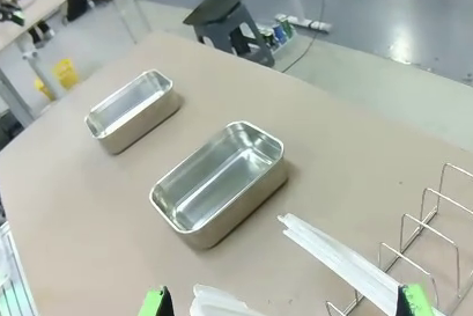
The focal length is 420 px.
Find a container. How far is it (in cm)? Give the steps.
Pixel: (226, 179)
Opposite edges: (171, 227), (272, 136)
Size in the image = sqrt((272 - 171)^2 + (227 - 136)^2) = 136 px
Real size ≈ 19.0 cm
Depth = focal length * real size / size in the image = 420 * 19.0 / 136 = 58.7 cm
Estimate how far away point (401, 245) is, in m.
0.47
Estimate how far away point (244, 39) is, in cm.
253.9
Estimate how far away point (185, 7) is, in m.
3.71
